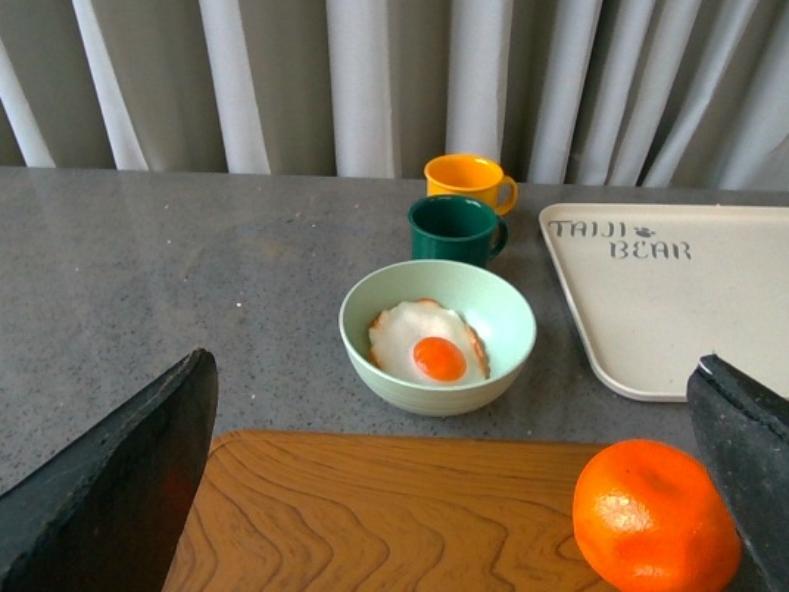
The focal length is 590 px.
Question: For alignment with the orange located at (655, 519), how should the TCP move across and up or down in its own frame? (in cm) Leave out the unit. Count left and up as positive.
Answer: (-10.7, -16.5)

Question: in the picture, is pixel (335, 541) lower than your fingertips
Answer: yes

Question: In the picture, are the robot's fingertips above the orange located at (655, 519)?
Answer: yes

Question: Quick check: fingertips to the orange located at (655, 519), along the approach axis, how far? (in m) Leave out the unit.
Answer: 0.086

